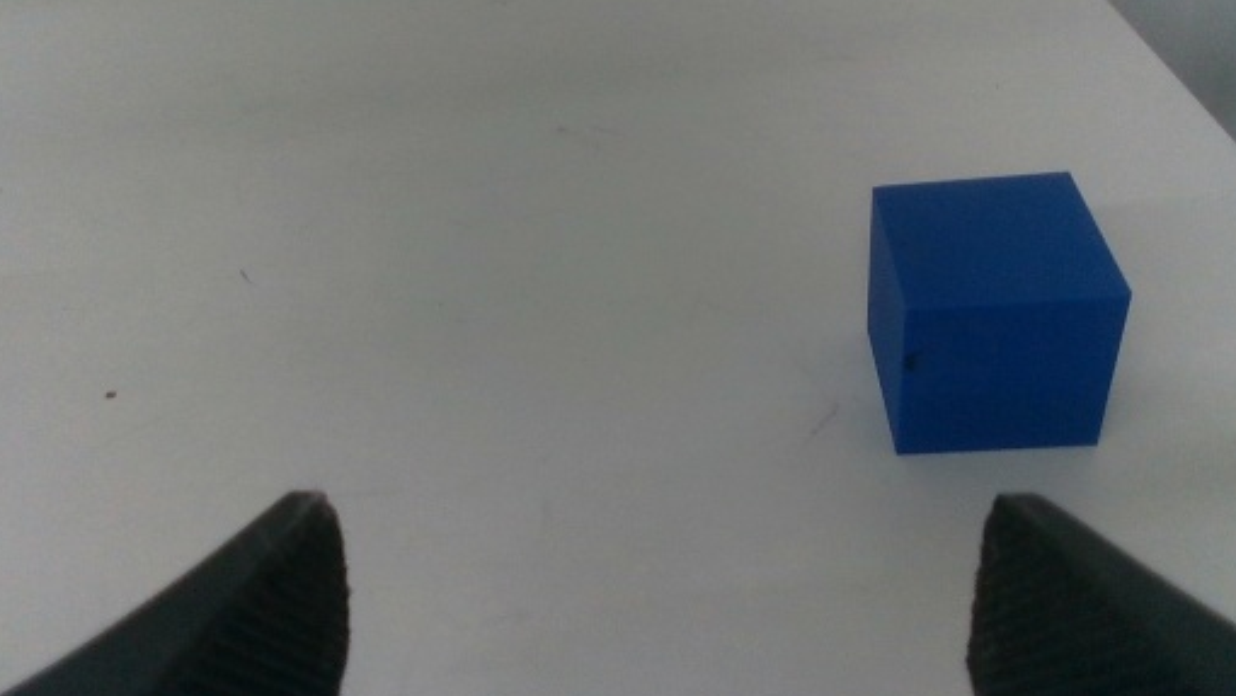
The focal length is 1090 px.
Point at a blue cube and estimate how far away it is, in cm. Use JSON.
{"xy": [999, 294], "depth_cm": 25.5}
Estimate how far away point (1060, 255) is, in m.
0.263
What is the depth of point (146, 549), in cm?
29.2
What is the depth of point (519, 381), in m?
0.325
